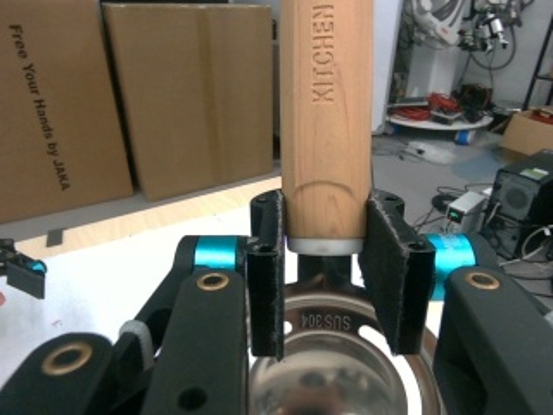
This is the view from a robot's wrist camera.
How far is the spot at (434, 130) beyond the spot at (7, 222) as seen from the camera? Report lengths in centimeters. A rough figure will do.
112cm
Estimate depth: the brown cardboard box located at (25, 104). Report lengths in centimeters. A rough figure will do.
157cm
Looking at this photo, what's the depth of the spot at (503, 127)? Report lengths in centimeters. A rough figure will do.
270cm
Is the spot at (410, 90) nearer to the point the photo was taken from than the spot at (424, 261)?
no
